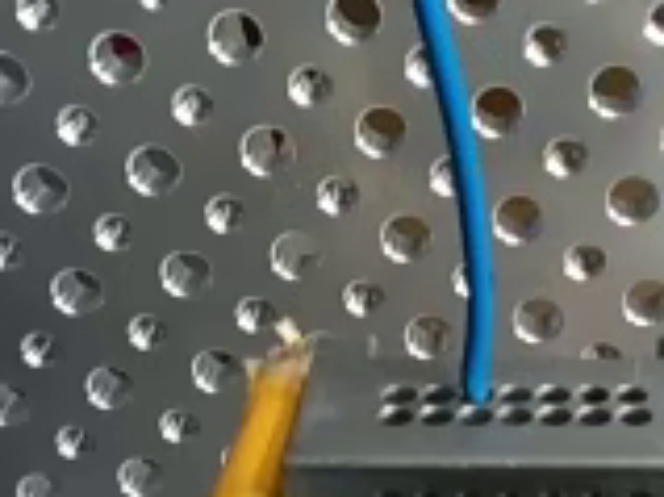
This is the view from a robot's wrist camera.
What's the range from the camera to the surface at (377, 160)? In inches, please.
~8.5 inches

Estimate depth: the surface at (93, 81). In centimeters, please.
~21.6 centimeters

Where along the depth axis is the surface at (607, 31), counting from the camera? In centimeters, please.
~20.1 centimeters

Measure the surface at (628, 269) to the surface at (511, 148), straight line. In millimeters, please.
~31 millimeters

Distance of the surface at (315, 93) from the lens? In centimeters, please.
~21.5 centimeters

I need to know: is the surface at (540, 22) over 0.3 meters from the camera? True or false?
False

